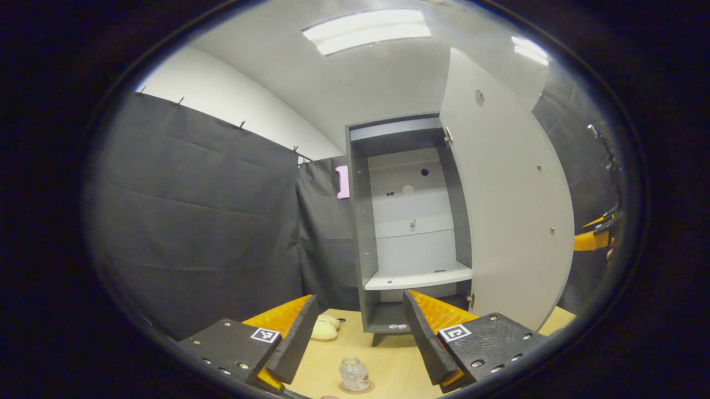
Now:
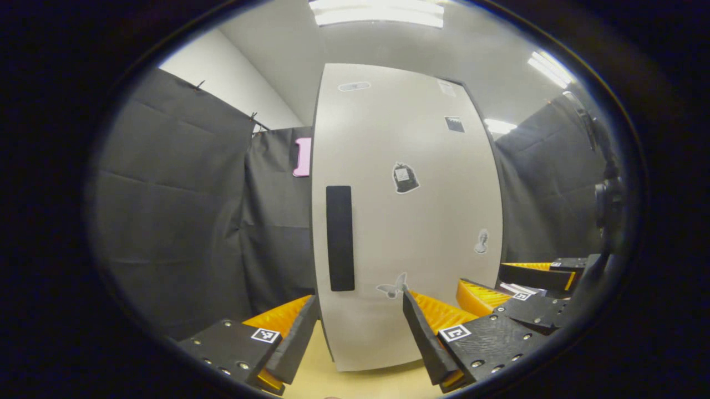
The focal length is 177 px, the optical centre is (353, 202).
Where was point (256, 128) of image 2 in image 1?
[300, 160]
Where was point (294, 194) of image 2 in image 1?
[340, 213]
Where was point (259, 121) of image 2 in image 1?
[301, 153]
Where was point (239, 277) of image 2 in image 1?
[295, 281]
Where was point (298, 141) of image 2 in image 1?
[337, 168]
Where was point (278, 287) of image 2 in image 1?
[328, 288]
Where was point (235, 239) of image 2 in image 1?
[294, 251]
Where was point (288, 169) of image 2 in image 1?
[332, 193]
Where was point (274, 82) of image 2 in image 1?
[304, 114]
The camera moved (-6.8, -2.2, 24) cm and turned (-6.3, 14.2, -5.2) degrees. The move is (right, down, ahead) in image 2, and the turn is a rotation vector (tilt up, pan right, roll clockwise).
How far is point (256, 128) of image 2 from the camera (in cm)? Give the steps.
Same point in image 1: (300, 160)
Lens distortion: too large to triangulate
Estimated depth ≈ 119.3 cm
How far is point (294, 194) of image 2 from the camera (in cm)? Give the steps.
Same point in image 1: (340, 213)
Lens distortion: small
With the camera's turn undone = (340, 213) rotated by (6.3, -14.2, 5.2) degrees = (294, 190)
Shift in y = 190 - 194 = -4 px, too small to triangulate
Estimated depth ≈ 100.8 cm
